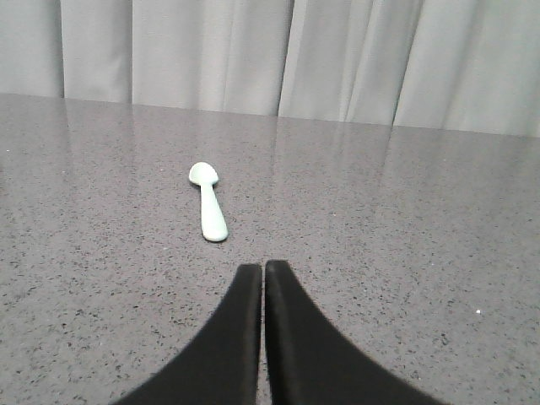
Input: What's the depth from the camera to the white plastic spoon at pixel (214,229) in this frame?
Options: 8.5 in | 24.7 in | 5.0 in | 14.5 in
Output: 14.5 in
